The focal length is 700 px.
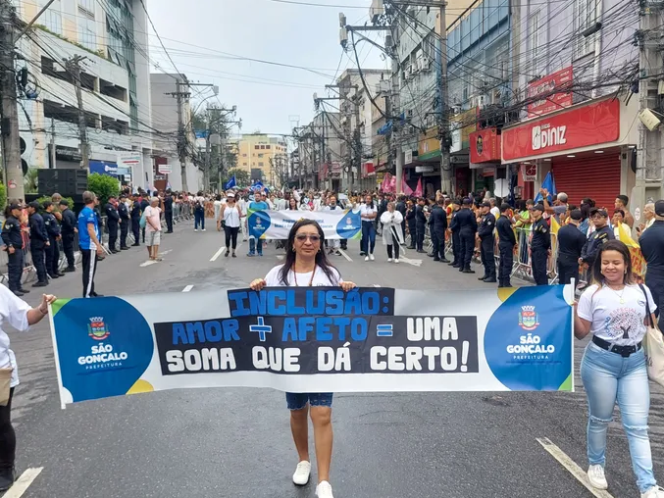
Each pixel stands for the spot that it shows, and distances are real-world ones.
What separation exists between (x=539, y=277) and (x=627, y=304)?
903cm

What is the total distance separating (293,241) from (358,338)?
2.46 feet

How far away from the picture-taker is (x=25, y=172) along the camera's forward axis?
3325cm

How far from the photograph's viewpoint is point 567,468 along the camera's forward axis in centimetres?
470

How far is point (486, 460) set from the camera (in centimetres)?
487

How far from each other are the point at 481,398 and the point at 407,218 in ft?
57.2

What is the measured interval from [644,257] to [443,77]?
792 inches

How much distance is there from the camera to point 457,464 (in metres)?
4.81

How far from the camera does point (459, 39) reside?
34.9 m

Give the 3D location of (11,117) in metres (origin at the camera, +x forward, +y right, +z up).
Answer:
(19.03, -8.54, 3.51)

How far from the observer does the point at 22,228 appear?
14.6 metres

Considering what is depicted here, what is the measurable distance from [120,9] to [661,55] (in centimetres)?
6092

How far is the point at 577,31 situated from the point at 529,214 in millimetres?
8581

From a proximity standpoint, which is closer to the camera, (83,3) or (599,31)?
(599,31)

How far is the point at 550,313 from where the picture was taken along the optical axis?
4.54m

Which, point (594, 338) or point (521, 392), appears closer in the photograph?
point (594, 338)

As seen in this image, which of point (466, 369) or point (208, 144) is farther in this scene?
point (208, 144)

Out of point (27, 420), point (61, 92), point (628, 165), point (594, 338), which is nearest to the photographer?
point (594, 338)

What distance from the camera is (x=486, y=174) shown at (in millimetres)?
32905

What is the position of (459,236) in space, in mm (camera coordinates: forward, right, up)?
(17019, 3116, 297)

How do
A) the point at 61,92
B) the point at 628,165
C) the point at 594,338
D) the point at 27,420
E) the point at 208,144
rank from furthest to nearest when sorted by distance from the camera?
1. the point at 208,144
2. the point at 61,92
3. the point at 628,165
4. the point at 27,420
5. the point at 594,338

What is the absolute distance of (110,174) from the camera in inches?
2104

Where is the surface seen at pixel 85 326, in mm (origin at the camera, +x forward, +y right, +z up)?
(4558, -1580, -502)
